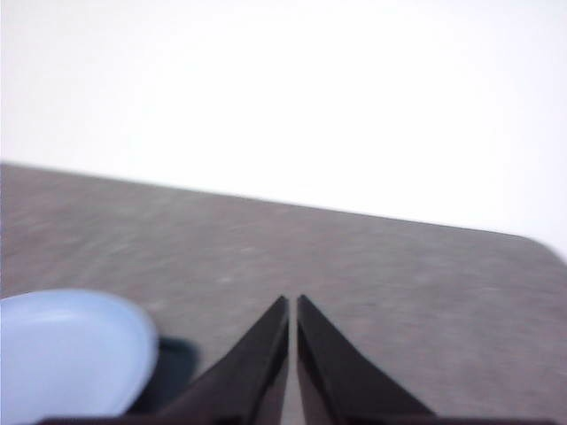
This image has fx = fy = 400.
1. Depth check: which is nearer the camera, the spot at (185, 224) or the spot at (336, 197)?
The spot at (185, 224).
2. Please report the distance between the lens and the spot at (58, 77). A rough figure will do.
66 cm.
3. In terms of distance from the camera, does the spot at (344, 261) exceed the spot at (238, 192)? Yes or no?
No.
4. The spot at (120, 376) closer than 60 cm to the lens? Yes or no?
Yes.
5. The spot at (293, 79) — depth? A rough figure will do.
66 cm.
